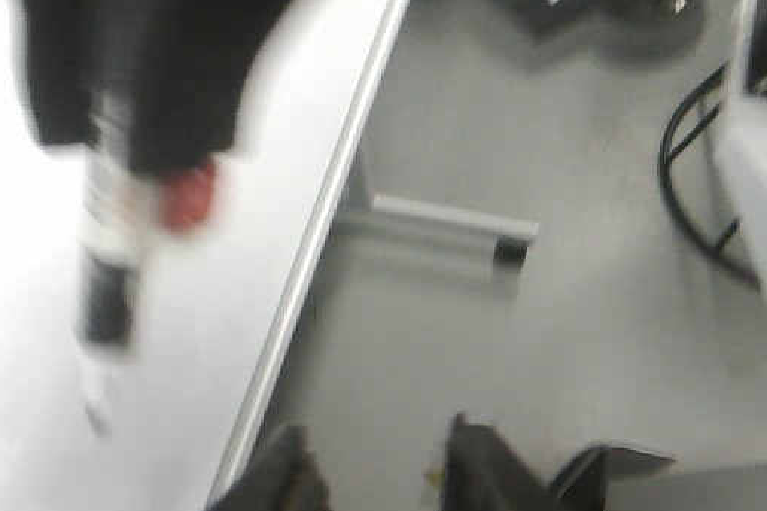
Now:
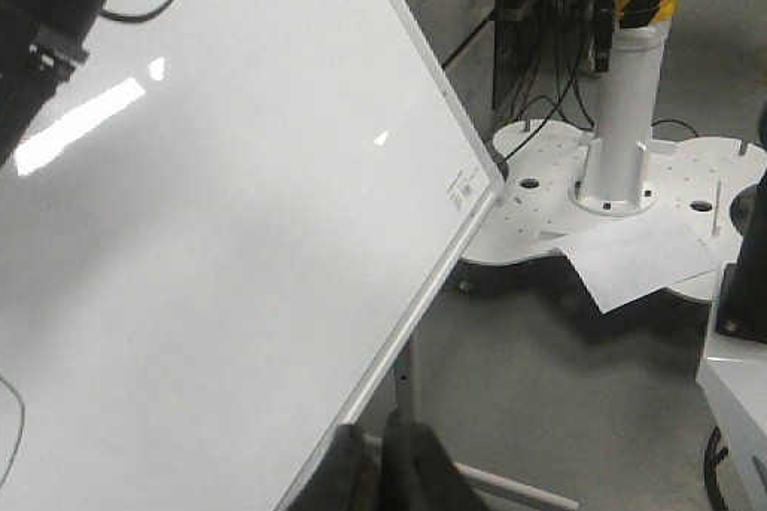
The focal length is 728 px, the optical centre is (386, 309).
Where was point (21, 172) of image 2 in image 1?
out of view
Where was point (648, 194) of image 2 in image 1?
out of view
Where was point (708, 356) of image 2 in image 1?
[734, 129]
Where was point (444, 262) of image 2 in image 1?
[391, 8]
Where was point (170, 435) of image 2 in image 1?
hidden
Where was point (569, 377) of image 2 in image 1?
[519, 83]
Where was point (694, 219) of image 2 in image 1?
out of view
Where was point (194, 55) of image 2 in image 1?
out of view
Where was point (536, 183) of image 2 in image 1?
out of view
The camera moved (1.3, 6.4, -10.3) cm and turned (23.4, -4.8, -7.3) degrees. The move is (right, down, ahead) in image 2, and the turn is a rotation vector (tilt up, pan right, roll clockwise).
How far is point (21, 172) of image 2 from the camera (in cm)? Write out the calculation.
In image 1: out of view, so can't triangulate
Estimated depth ≈ 41.5 cm
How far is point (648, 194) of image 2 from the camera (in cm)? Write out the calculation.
In image 1: out of view, so can't triangulate
Estimated depth ≈ 216.4 cm
